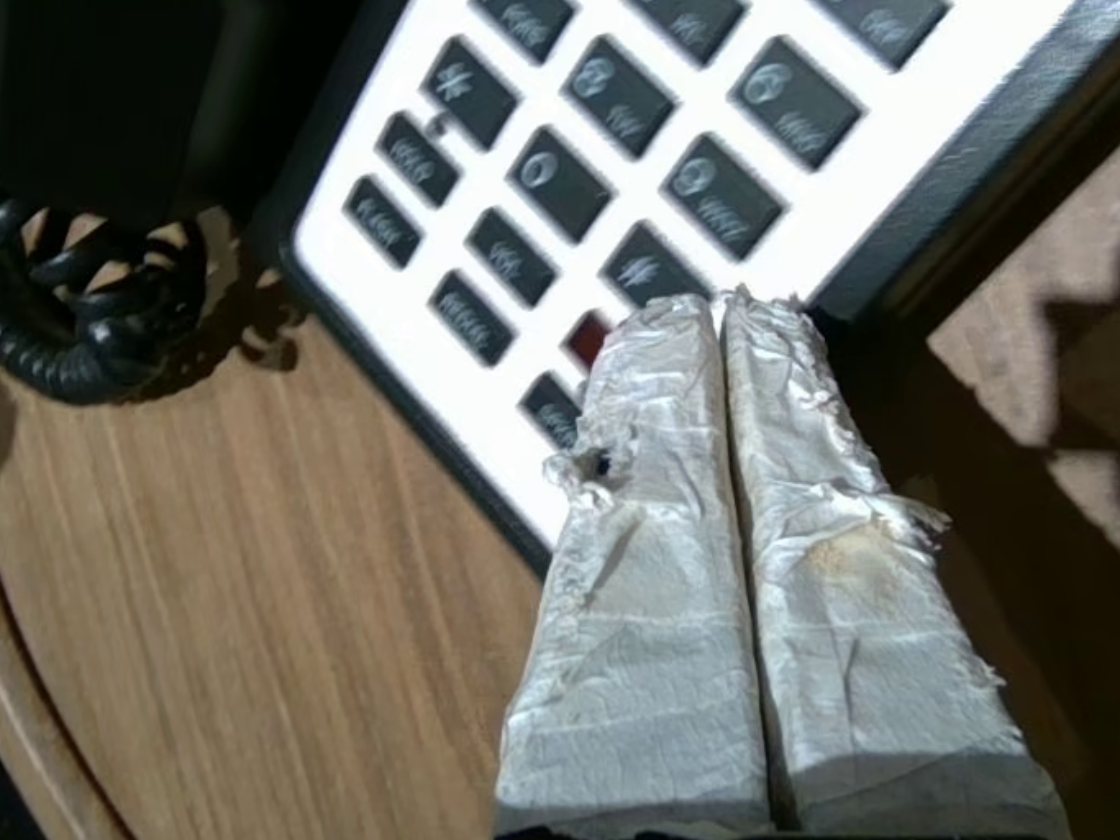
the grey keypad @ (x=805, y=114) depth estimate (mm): 128
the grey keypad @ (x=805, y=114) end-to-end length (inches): 0.6
